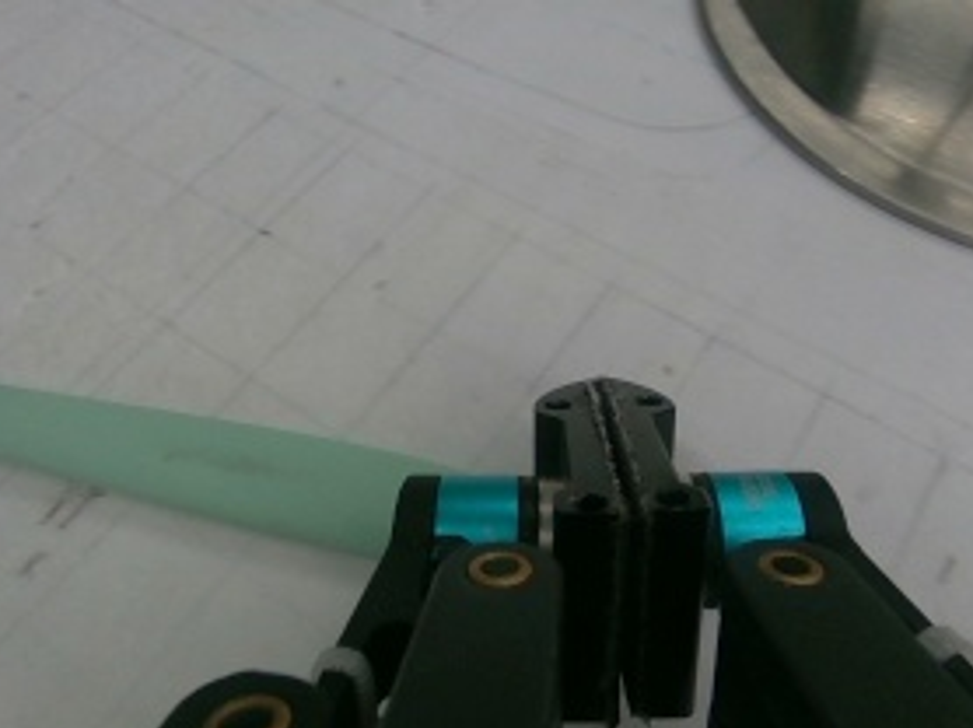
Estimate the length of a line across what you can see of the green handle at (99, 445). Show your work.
Actual size ≈ 1.4 cm
Edge pixels: (91, 484), (109, 402)
Apparent size = √((109 − 91)² + (484 − 402)²) = 84 px
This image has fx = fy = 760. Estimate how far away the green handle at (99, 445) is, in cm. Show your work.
Depth = focal length × actual size / apparent size = 760 × 1.4 / 84 = 12.7 cm
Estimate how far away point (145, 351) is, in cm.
12.6
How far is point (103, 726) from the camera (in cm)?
10.0
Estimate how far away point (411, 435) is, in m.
0.118
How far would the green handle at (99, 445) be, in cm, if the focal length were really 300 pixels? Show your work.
Depth = focal length × actual size / apparent size = 300 × 1.4 / 84 = 5.0 cm
